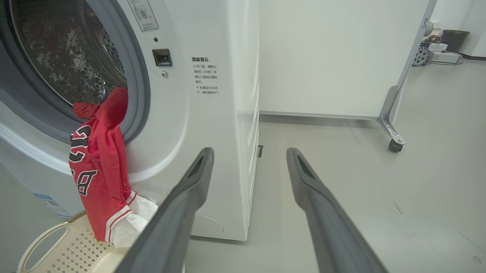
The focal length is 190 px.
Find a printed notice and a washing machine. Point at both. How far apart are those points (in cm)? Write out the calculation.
Printed notice: pixel (205, 67), depth ≈ 22.0 cm
Washing machine: pixel (171, 48), depth ≈ 22.4 cm
Difference in the image plane ≈ 4.9 cm
Depth difference = 22.4 − 22.0 = 0.4 cm
Distance = √(difference in the image plane² + depth difference²) = √(4.9² + 0.4²) = 4.9 cm
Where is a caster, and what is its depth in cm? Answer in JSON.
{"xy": [393, 146], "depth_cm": 74.3}
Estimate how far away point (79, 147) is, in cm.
32.4
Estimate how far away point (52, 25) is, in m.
0.447
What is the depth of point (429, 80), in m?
1.488
